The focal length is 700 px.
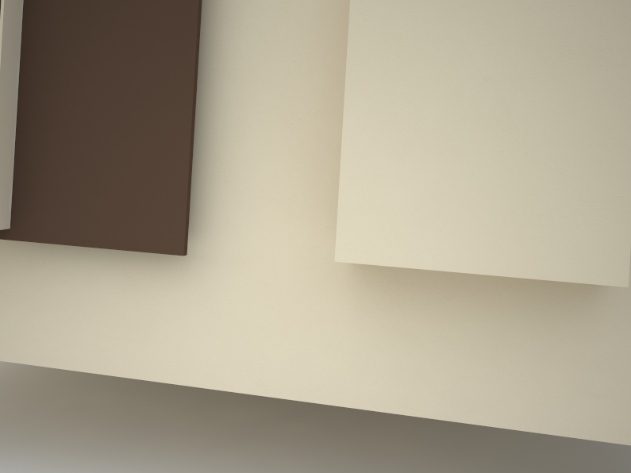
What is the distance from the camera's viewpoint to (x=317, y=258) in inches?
119

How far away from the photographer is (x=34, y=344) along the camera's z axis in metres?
3.34

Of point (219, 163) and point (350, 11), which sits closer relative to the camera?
point (350, 11)

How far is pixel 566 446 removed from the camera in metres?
4.81

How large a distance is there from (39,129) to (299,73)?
1.20m

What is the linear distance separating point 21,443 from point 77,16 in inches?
102

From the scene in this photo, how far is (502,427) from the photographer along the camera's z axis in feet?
9.65

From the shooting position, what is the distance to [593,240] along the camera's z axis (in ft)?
8.34

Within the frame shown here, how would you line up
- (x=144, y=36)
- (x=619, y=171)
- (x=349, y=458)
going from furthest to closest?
(x=349, y=458)
(x=144, y=36)
(x=619, y=171)

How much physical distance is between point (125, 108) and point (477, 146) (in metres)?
1.51

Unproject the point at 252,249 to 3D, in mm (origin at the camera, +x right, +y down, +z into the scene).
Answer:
(-275, 56, 3089)

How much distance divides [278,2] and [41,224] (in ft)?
4.76

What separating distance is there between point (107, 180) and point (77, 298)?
1.97 feet

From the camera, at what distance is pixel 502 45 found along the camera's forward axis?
2.55 m

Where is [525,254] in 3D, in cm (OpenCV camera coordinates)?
(76, 6, 259)

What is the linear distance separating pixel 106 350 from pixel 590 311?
210cm

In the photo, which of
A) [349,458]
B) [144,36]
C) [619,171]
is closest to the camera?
[619,171]

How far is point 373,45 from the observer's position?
2.64m

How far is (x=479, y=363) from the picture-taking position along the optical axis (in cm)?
293

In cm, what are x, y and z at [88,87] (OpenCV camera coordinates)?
(-101, -66, 305)

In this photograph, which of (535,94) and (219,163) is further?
(219,163)

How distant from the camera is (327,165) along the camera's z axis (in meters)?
2.99

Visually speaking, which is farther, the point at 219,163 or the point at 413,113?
the point at 219,163
